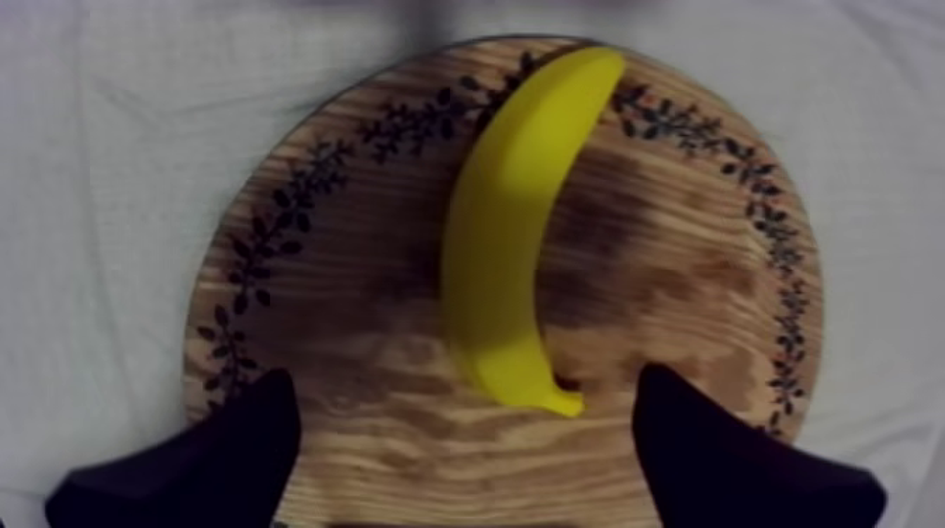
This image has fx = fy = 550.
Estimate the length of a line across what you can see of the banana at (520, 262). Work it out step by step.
Actual size: about 12.2 cm
Opposite edges: (504, 403), (543, 65)
Size in the image = sqrt((543 - 504)^2 + (403 - 65)^2) = 340 px
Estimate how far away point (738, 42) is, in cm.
20.9
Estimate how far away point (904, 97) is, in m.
0.232
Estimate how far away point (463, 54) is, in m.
0.185
